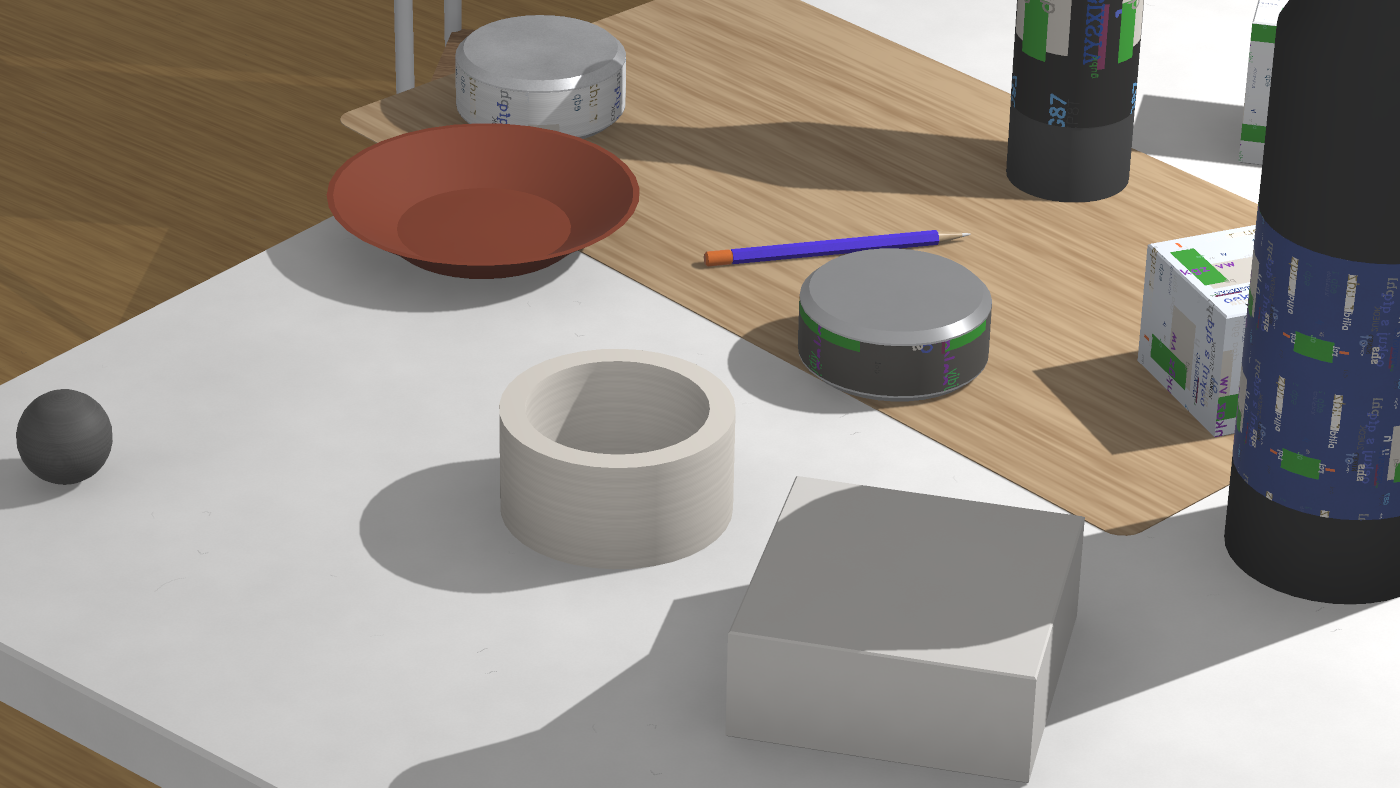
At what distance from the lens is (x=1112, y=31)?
5.815 feet

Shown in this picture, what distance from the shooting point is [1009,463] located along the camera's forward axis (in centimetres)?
160.3

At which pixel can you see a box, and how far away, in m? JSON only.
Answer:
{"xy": [905, 628], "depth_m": 1.407}

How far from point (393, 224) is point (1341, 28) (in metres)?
0.534

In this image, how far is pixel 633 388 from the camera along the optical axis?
158.3 cm

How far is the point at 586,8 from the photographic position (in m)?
4.228

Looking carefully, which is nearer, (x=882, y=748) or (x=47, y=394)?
(x=882, y=748)

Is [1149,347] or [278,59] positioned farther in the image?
[278,59]

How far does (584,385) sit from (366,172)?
0.845ft

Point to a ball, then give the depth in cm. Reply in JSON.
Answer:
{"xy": [64, 436], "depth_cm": 155.1}

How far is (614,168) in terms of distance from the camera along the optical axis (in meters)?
1.791

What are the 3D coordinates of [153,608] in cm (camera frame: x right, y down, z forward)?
(-21.7, 8.5, 149.6)

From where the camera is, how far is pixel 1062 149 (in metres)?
1.801

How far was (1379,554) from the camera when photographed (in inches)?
59.18

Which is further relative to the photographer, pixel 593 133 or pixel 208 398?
pixel 593 133

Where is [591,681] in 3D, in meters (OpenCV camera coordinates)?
(-0.042, 0.111, 1.457)

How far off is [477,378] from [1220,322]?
326 mm

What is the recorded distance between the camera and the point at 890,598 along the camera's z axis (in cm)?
142.4

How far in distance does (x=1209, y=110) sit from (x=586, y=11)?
7.752 feet
